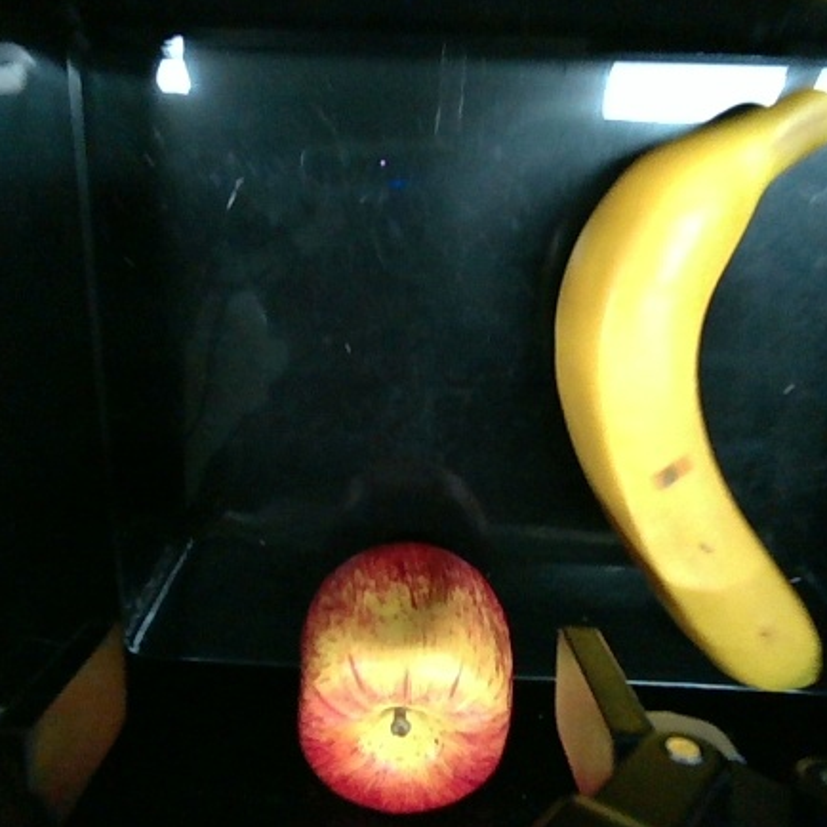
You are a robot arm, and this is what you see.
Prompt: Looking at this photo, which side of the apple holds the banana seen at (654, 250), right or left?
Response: Right.

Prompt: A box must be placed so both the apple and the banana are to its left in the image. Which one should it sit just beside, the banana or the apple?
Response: The banana.

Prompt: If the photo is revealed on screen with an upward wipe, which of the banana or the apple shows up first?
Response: The apple.

